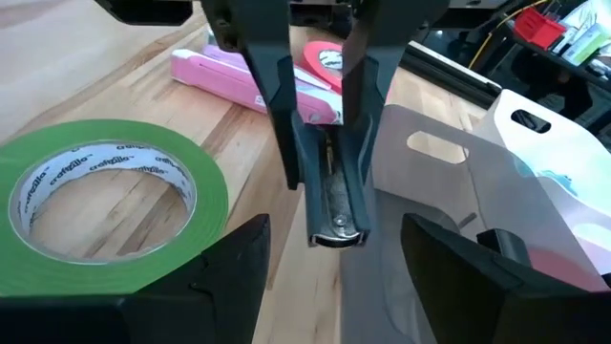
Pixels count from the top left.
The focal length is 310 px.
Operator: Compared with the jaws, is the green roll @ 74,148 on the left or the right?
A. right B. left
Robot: B. left
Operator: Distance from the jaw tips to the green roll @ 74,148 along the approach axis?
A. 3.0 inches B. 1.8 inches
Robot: A. 3.0 inches
